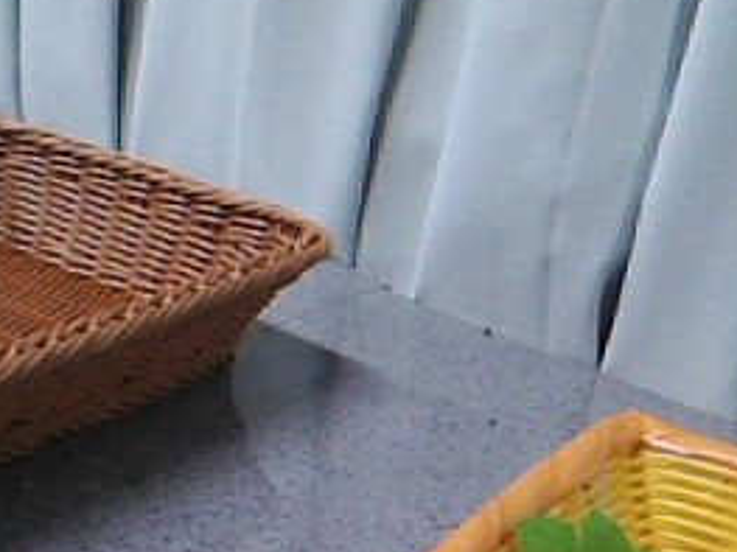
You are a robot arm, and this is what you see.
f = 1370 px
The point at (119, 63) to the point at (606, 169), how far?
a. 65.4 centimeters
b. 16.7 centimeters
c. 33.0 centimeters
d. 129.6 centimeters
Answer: c
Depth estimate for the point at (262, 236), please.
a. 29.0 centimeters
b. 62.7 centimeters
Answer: b
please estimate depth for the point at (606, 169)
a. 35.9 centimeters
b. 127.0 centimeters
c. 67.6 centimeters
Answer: c
